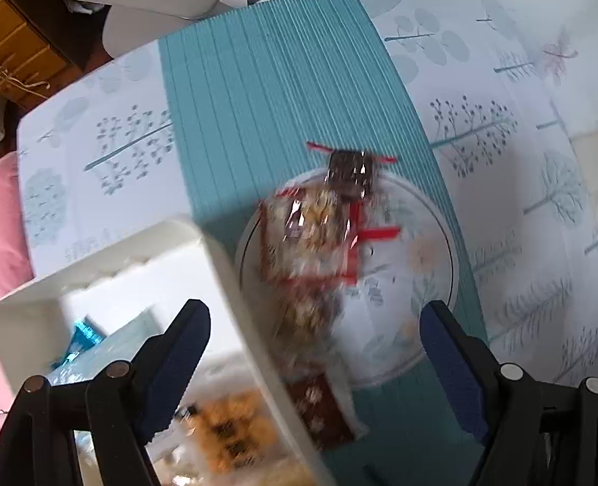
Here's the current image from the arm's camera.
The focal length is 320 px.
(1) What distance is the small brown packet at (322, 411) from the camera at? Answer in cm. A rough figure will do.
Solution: around 25cm
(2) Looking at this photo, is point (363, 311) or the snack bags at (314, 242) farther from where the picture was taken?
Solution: point (363, 311)
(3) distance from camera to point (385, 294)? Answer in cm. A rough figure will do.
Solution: around 27cm
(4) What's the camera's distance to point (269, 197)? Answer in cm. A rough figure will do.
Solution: around 26cm
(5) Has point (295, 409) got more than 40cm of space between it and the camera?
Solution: no
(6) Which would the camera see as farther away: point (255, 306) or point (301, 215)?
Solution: point (255, 306)
